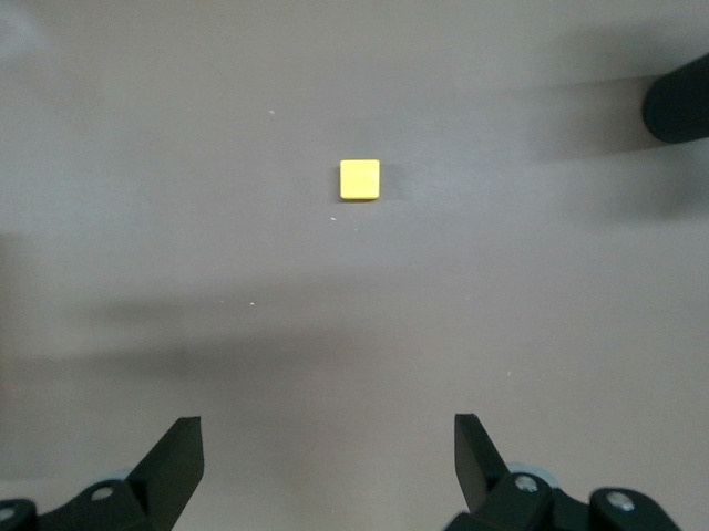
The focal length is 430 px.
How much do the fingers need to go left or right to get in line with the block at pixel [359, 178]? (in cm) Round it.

Right 2 centimeters

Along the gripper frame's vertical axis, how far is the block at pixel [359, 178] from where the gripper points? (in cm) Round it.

Up 13 centimeters

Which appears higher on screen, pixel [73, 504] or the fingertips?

The fingertips

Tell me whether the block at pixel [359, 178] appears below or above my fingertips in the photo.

Above

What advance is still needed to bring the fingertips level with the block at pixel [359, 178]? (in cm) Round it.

41 centimeters

